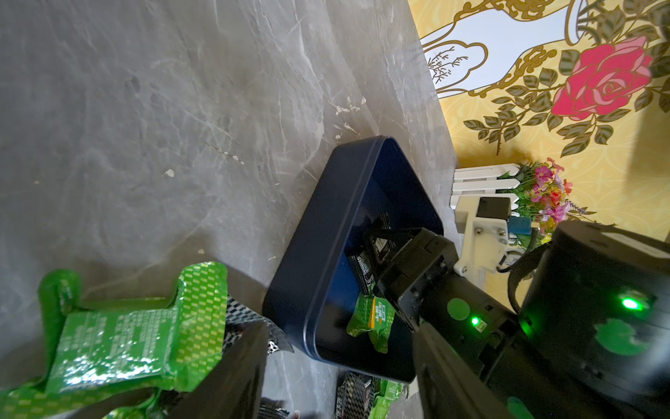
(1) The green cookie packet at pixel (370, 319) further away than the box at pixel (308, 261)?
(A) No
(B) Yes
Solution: B
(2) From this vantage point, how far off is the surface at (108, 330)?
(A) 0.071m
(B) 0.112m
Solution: B
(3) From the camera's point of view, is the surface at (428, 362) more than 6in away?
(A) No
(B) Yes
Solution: A
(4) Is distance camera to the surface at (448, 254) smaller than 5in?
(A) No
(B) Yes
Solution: A
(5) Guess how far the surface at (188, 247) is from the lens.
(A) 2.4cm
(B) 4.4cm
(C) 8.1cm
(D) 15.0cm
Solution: D
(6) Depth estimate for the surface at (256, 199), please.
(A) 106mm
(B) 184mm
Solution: B
